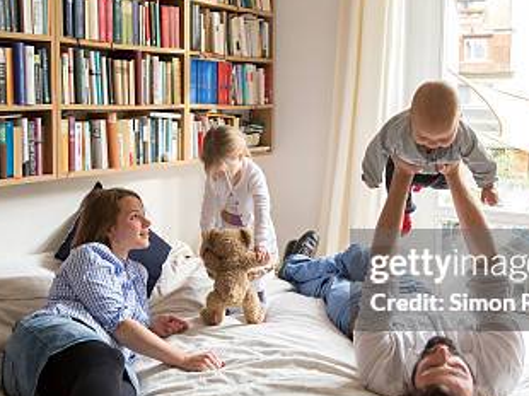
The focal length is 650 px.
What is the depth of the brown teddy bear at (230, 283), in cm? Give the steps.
Edge pixels: (217, 229), (217, 325)
Actual size ≈ 32.8 cm
Apparent size = 325 − 229 = 96 px
Distance = focal length × actual size ÷ apparent size = 650 × 32.8 ÷ 96 = 222.1 cm
